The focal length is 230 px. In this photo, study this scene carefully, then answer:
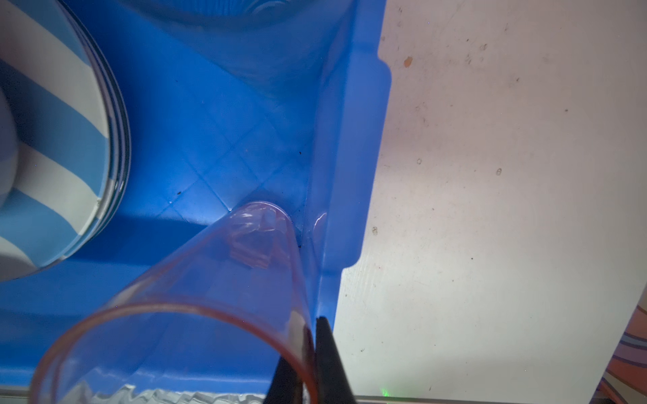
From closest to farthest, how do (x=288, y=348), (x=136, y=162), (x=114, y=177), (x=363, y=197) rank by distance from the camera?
(x=288, y=348) < (x=363, y=197) < (x=114, y=177) < (x=136, y=162)

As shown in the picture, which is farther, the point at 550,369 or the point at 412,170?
the point at 550,369

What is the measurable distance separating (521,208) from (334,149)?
0.738 feet

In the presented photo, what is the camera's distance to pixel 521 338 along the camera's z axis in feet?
0.82

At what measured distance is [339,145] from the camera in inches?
3.94

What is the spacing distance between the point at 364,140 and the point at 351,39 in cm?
3.8

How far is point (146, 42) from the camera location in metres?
0.17

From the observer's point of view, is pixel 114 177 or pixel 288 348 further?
pixel 114 177

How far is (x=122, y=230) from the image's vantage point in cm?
19.5

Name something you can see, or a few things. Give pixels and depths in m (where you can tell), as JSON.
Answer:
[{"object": "blue-and-white striped plate", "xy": [46, 115], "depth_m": 0.137}, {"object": "pinkish tumbler", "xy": [196, 315]}]

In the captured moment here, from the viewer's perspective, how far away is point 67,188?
0.15 metres

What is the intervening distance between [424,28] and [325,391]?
22.9 centimetres

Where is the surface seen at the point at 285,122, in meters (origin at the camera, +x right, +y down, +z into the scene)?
(-0.021, -0.059, 0.184)

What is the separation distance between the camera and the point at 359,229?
109 mm

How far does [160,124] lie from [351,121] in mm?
160

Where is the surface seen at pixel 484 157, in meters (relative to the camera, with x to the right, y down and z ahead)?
(0.158, -0.037, 0.204)

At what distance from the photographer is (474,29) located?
18.1 cm

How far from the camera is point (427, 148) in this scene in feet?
0.66
